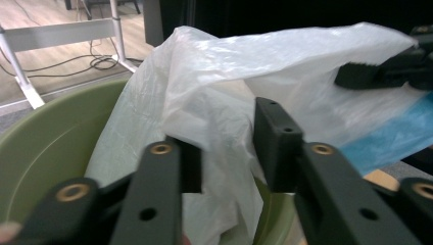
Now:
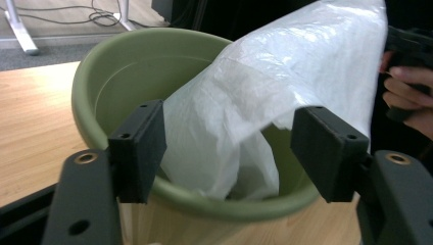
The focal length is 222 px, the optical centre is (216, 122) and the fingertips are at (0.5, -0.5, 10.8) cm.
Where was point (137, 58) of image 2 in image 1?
[78, 121]
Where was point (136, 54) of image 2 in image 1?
[77, 117]
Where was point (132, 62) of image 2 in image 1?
[72, 127]
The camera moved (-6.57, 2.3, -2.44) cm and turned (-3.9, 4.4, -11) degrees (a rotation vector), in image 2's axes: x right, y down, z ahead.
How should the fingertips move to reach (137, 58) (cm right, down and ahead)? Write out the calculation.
Same point in image 1: (78, 121)
Lens distortion: small
Corrected for the turn = (78, 121) rotated by (3.9, -4.4, 11) degrees = (57, 76)
Parallax in x = 57 − 137 = -80 px
Pixels from centre = 57 − 216 = -159 px
Depth = (focal length × move right − pixels from centre × move ahead) / parallax = (222 × (-6.57) − (-159) × (-2.44)) / (-80) = (-1458.54 − 387.96) / (-80) = -1846.5 / (-80) = 23.1 cm
Right of the camera = (x − centre x) × depth / focal length = (137 − 216) × 23.1 / 222 = -8.2 cm
Down from the camera = (y − centre y) × depth / focal length = (58 − 122) × 23.1 / 222 = -6.7 cm
From the fingertips = (right, down, depth) − fingertips = (-8.2, -6.7, 23.1) − (0.5, -0.5, 10.8) = (-8.7, -6.2, 12.3) cm
Between the fingers? no
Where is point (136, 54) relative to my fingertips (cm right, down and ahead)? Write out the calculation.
Same point in image 1: (77, 117)
Lens distortion: small
Corrected for the turn = (77, 117) rotated by (3.9, -4.4, 11) degrees = (56, 71)
Parallax in x = 56 − 136 = -80 px
Pixels from centre = 56 − 216 = -160 px
Depth = (focal length × move right − pixels from centre × move ahead) / parallax = (222 × (-6.57) − (-160) × (-2.44)) / (-80) = (-1458.54 − 390.4) / (-80) = -1848.94 / (-80) = 23.1 cm
Right of the camera = (x − centre x) × depth / focal length = (136 − 216) × 23.1 / 222 = -8.3 cm
Down from the camera = (y − centre y) × depth / focal length = (54 − 122) × 23.1 / 222 = -7.1 cm
From the fingertips = (right, down, depth) − fingertips = (-8.3, -7.1, 23.1) − (0.5, -0.5, 10.8) = (-8.8, -6.6, 12.3) cm
Between the fingers? no
